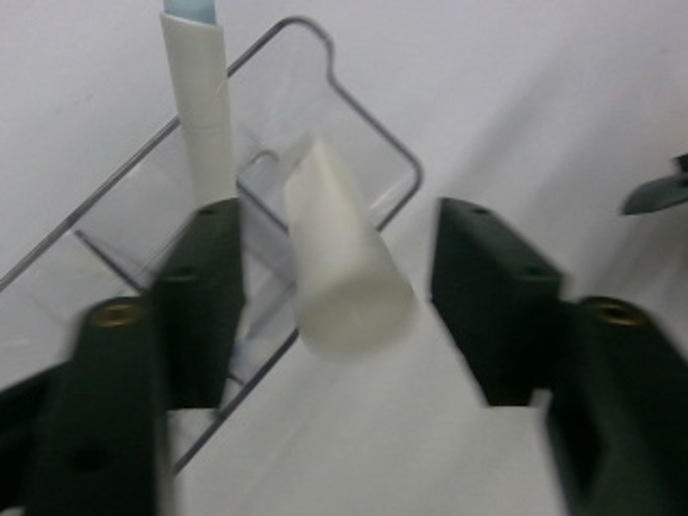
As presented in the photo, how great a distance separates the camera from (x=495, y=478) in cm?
23.6

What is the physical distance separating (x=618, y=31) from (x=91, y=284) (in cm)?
32.1

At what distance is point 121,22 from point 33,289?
0.13 metres

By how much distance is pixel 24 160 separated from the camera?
20.0cm

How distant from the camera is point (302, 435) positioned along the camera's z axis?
216mm

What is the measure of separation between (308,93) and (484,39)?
0.349ft

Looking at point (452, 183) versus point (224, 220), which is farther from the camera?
point (452, 183)

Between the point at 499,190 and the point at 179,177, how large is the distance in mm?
165

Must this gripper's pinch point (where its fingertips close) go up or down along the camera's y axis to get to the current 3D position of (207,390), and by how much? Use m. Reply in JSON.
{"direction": "down", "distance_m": 0.025}

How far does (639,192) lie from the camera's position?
157 mm

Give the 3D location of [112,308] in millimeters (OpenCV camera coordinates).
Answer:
(-36, 8, 70)

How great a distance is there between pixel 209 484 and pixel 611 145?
0.910ft

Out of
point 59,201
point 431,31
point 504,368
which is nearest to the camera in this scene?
point 504,368

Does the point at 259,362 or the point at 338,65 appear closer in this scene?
the point at 259,362

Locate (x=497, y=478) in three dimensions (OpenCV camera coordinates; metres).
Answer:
(0.075, 0.109, 0.236)

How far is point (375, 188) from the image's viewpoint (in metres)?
0.24

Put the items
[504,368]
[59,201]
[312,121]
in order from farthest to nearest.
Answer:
1. [312,121]
2. [59,201]
3. [504,368]

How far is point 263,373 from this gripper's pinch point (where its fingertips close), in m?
0.13

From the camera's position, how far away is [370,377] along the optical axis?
0.744ft

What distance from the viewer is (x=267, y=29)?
23.5 cm

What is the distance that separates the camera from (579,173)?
26.8 centimetres

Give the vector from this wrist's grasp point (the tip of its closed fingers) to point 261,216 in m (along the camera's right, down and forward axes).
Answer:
(-0.036, -0.016, 0.115)

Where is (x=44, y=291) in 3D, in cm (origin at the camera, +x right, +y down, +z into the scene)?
(-13.3, 1.5, 19.6)

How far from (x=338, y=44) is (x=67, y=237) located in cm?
16.4

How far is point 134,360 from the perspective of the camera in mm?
60

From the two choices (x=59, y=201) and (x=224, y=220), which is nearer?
(x=224, y=220)

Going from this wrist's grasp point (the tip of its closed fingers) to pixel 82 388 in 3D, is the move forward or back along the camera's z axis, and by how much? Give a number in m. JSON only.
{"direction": "back", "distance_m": 0.053}
